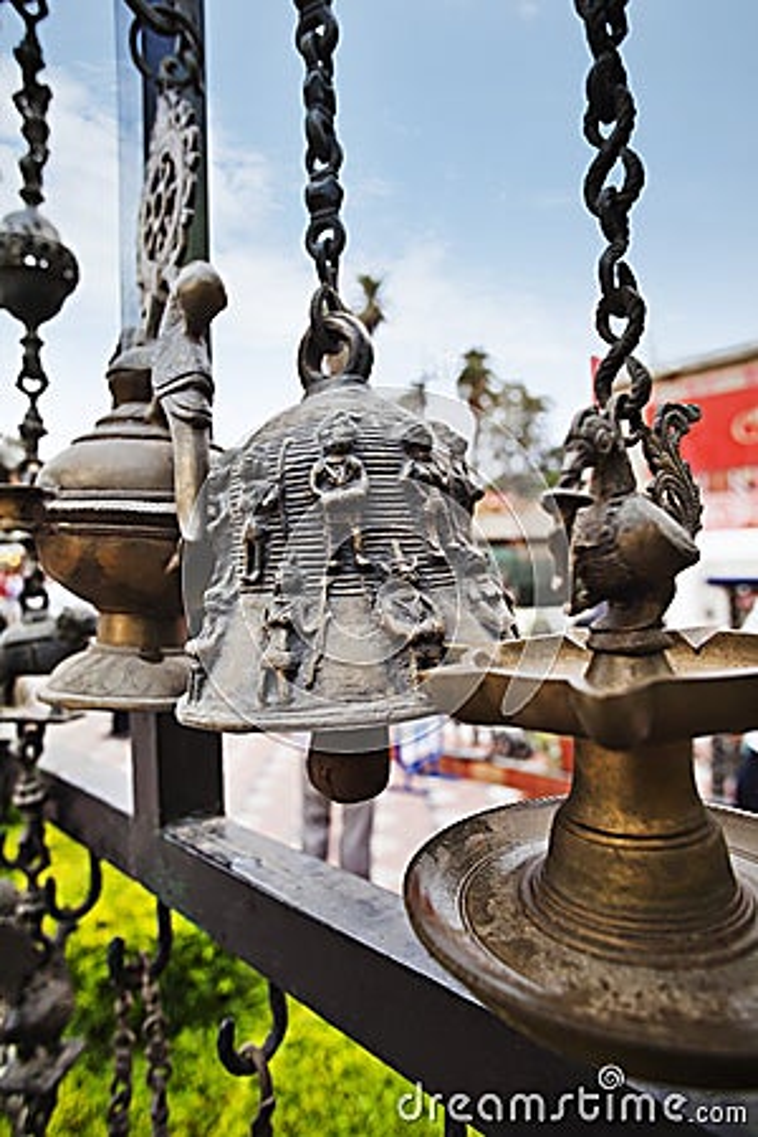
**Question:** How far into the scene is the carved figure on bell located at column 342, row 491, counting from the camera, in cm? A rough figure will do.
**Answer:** Around 39 cm.

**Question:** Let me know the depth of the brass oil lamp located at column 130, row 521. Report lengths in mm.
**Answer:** Around 531 mm.

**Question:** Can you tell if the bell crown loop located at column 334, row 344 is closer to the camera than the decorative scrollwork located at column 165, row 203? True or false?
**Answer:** True.

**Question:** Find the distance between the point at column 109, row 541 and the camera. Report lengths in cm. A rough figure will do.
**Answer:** Around 53 cm.

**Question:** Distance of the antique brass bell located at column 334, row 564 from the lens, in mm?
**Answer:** Around 393 mm.

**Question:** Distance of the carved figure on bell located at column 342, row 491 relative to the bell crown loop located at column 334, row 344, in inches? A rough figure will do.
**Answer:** Around 3 in.

